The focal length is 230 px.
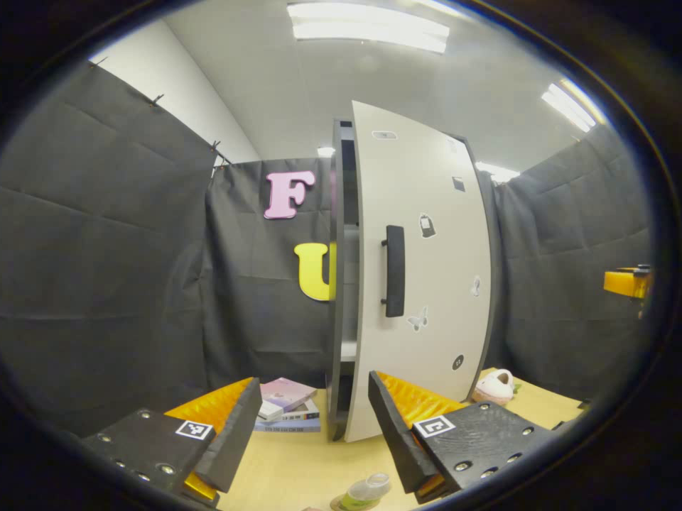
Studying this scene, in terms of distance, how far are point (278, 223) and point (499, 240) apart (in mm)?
1316

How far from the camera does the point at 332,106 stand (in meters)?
2.133

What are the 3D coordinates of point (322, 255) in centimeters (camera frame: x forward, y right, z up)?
(113.1, -9.0, 0.2)

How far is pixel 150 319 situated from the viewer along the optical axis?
0.641 m

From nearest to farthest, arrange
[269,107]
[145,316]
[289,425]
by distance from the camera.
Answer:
[289,425] → [145,316] → [269,107]

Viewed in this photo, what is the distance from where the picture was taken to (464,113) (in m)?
1.737

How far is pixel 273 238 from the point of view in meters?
1.156

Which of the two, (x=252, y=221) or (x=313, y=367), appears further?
(x=252, y=221)

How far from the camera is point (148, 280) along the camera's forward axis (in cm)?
66.7

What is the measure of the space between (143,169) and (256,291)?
869 mm

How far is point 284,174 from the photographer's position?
1300 millimetres

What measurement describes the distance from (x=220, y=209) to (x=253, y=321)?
74.1cm

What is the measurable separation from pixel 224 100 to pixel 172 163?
6.486 ft

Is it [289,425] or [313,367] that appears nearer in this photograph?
[289,425]

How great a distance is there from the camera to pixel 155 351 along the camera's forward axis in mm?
614

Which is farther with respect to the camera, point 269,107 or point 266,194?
point 269,107

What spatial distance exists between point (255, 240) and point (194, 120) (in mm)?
1628

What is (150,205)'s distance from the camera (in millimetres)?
695

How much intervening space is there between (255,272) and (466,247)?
948 mm

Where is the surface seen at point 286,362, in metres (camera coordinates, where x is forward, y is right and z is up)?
(0.951, -0.244, -0.582)

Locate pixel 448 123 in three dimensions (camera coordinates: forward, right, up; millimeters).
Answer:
(1960, 1301, 1693)

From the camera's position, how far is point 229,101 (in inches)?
74.31

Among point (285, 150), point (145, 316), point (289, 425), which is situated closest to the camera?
point (289, 425)
